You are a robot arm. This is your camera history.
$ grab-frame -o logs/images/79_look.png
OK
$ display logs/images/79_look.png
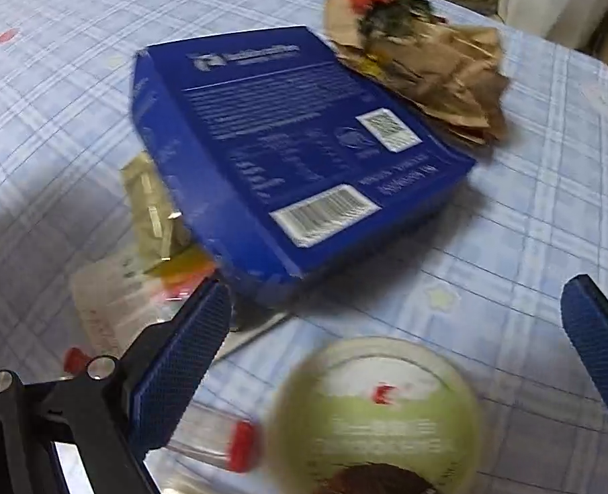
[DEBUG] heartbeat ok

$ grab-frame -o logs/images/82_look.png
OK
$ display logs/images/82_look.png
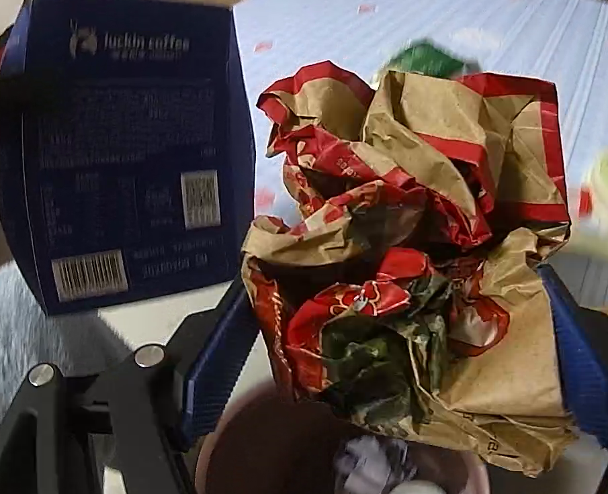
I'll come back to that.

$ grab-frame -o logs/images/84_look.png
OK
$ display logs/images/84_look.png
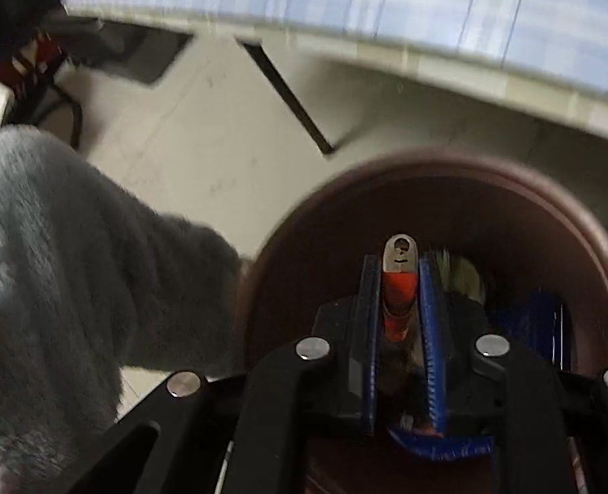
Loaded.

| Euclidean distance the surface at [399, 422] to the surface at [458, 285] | 0.140 m |
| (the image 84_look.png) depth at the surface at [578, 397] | 0.063 m |
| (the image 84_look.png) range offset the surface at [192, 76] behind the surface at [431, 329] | 0.882 m |
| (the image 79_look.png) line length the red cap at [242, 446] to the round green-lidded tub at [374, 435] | 0.050 m |
